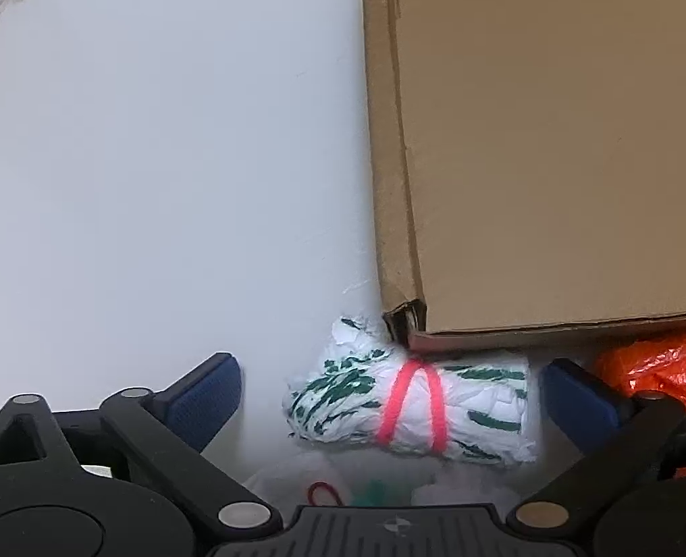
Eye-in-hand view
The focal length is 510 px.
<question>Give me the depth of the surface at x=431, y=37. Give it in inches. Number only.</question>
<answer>6.8</answer>
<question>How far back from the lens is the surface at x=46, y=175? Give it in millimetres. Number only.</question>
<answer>178</answer>
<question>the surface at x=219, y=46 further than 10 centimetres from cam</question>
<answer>Yep</answer>
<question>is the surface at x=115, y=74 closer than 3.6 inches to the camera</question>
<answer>Nope</answer>
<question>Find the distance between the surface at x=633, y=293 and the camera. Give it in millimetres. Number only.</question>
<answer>135</answer>
